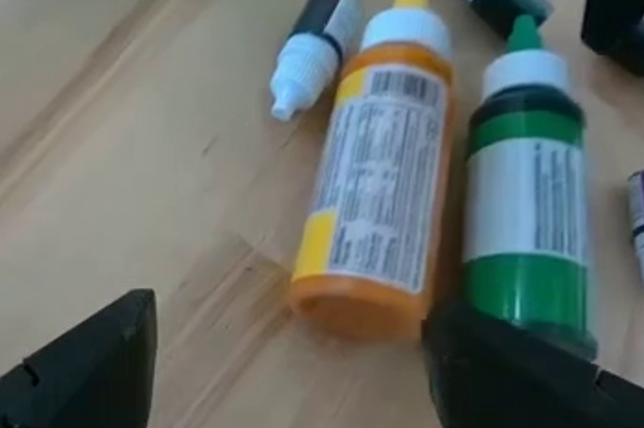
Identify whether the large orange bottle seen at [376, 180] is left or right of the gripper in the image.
Right.
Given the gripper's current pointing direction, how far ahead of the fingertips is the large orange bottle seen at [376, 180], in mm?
About 46 mm.
